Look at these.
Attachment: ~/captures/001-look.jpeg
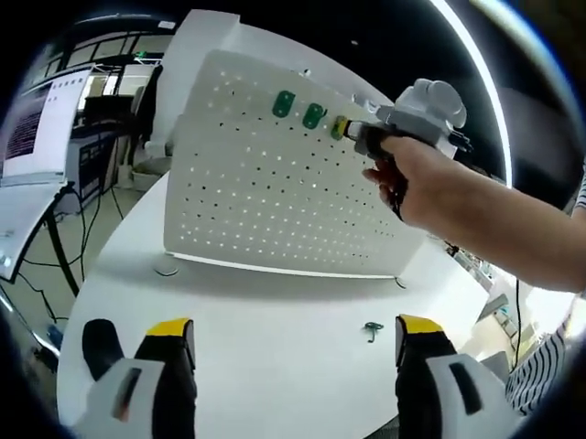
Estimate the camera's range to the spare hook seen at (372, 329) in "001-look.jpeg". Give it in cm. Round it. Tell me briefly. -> Maybe 35 cm.
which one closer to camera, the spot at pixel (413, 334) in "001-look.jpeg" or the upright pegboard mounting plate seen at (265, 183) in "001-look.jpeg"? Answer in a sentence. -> The spot at pixel (413, 334) in "001-look.jpeg" is the nearer one.
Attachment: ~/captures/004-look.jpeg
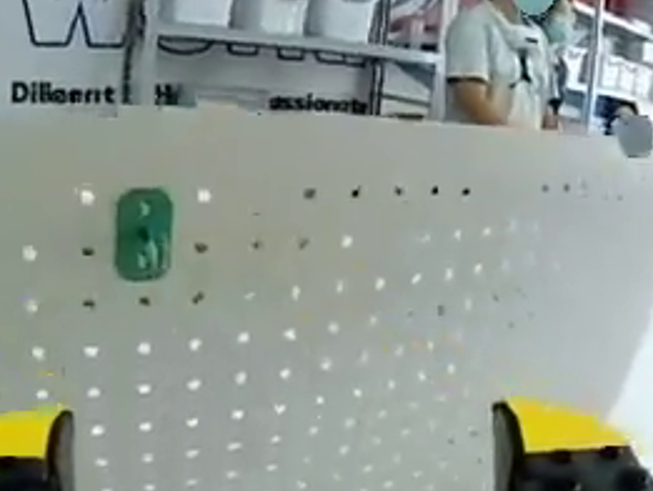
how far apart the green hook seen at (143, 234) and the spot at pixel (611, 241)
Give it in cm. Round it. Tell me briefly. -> About 38 cm apart.
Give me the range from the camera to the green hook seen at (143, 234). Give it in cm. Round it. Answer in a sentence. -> The green hook seen at (143, 234) sits about 22 cm away.
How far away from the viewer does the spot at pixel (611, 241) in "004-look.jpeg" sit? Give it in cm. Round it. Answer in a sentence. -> Its depth is about 41 cm.
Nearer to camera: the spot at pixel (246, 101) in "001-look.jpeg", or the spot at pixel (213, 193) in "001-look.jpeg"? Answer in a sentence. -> It's the spot at pixel (246, 101) in "001-look.jpeg".
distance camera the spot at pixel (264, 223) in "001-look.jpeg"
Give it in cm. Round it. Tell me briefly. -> Roughly 35 cm.
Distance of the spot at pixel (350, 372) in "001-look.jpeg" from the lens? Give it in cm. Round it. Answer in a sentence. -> That's 25 cm.
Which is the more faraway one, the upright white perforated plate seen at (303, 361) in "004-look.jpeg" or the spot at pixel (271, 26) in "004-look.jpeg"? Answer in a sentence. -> The spot at pixel (271, 26) in "004-look.jpeg" is deeper.
